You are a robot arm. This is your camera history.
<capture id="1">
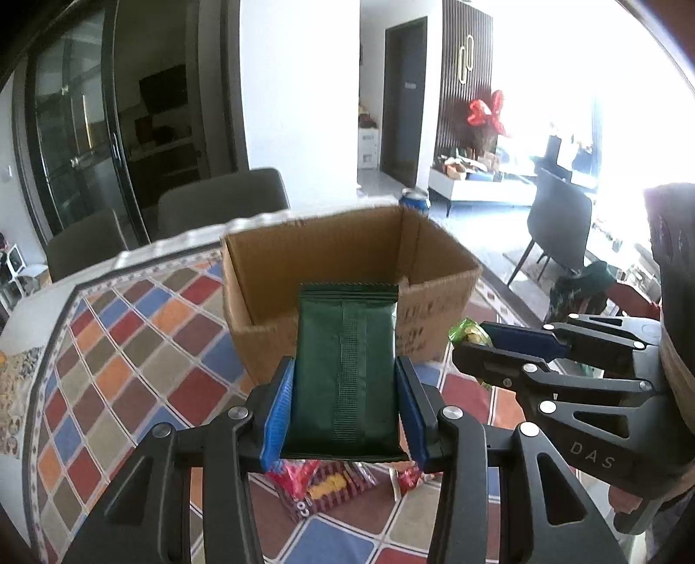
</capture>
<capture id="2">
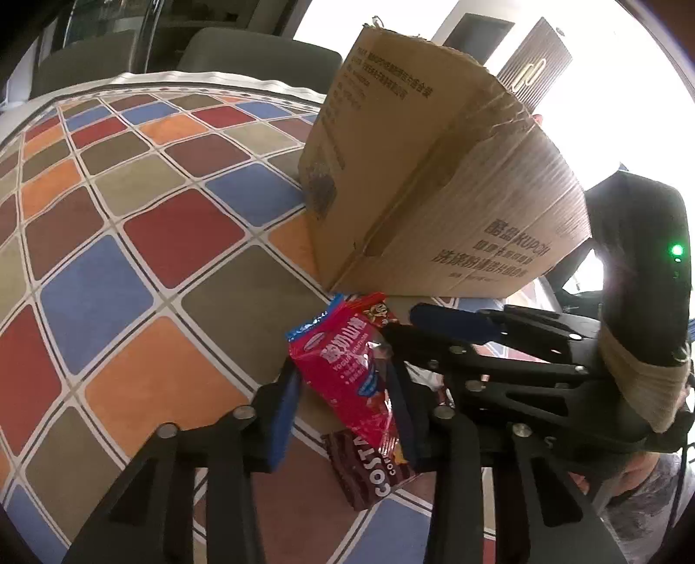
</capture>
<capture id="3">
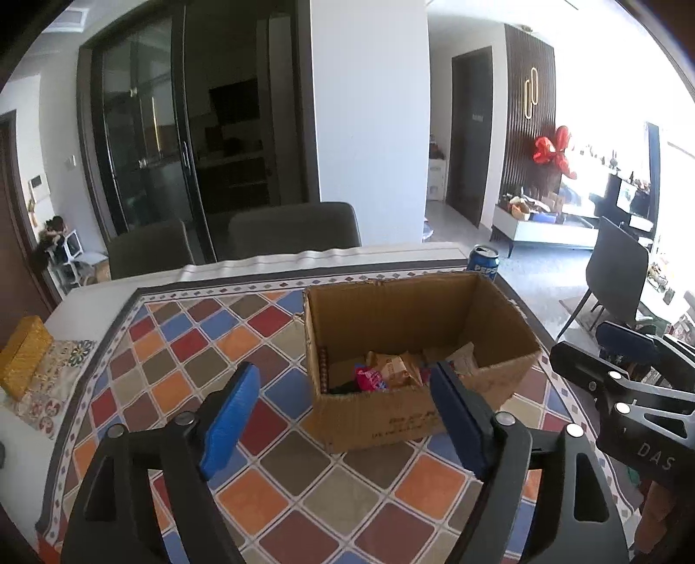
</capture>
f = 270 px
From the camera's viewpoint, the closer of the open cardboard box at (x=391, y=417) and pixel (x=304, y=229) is the open cardboard box at (x=391, y=417).
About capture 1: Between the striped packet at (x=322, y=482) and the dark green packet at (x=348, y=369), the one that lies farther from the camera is the striped packet.
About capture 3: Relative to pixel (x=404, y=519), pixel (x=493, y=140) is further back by 178.5 centimetres.
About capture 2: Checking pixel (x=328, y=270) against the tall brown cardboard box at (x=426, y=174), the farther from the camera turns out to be pixel (x=328, y=270).
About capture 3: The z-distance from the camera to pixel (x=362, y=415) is 21.8 centimetres.
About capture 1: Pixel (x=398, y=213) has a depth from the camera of 33.0 centimetres.
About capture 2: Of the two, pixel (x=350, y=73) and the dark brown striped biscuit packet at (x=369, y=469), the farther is pixel (x=350, y=73).
